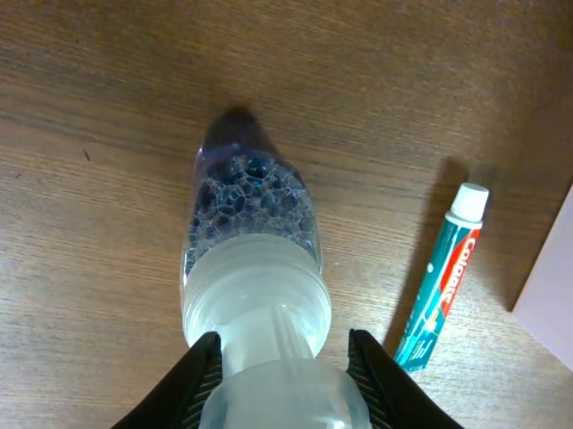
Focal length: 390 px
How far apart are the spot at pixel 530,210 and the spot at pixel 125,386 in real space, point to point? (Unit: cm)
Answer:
about 29.4 cm
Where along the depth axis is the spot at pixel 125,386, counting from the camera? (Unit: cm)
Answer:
about 26.0 cm
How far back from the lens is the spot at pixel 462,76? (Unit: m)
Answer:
about 0.214 m
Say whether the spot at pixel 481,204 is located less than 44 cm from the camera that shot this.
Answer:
yes
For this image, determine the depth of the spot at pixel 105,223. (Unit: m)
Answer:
about 0.218 m
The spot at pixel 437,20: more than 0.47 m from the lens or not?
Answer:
no
